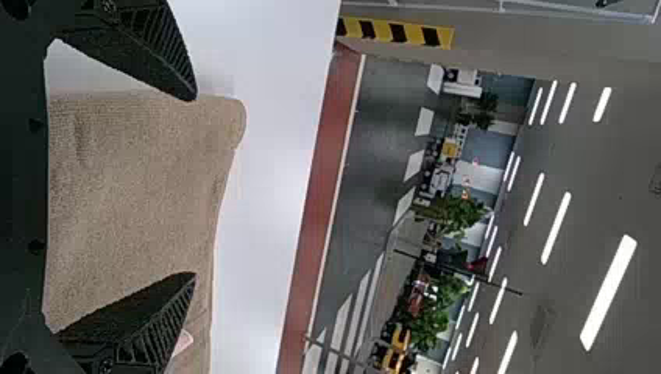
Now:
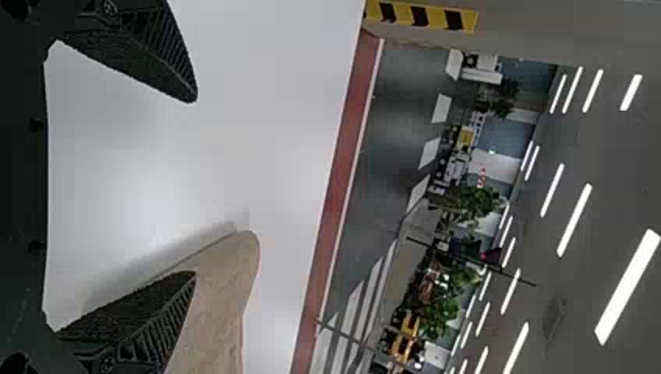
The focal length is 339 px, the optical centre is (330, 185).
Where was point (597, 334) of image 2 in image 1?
[583, 340]
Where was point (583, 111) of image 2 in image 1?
[560, 123]
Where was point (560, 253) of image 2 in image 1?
[544, 260]
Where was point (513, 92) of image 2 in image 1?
[493, 105]
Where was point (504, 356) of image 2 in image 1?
[494, 367]
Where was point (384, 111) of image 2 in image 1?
[367, 124]
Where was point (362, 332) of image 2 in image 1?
[352, 348]
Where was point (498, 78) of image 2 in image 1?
[478, 92]
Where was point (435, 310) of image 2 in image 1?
[425, 323]
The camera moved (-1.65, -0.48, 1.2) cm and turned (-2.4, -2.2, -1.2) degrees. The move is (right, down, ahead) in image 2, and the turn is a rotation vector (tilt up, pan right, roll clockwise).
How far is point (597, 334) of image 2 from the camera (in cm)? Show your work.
Match in image 1: (583, 340)
Lens distortion: small
Without the rotation = (583, 340) rotated by (2.4, 2.2, 1.2) degrees = (596, 333)
Parallax in x = 596 - 597 = -1 px, too small to triangulate
Depth ≈ 345.2 cm
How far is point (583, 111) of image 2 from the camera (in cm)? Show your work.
Match in image 1: (560, 123)
Lens distortion: small
Without the rotation = (560, 123) rotated by (2.4, 2.2, 1.2) degrees = (583, 111)
Parallax in x = 583 - 583 = 0 px, too small to triangulate
Depth ≈ 696.3 cm
